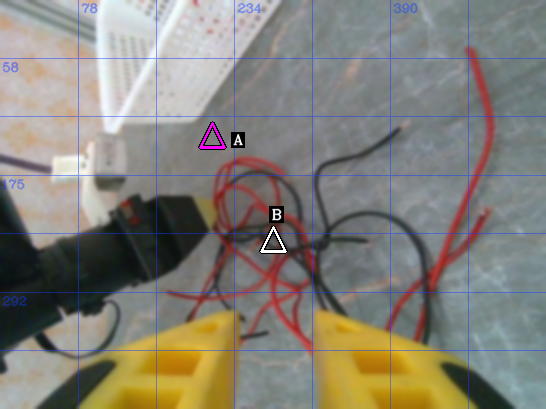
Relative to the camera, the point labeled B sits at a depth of 31.2 centimeters.
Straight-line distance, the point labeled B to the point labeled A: 17.3 centimeters.
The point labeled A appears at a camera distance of 41.3 centimeters.
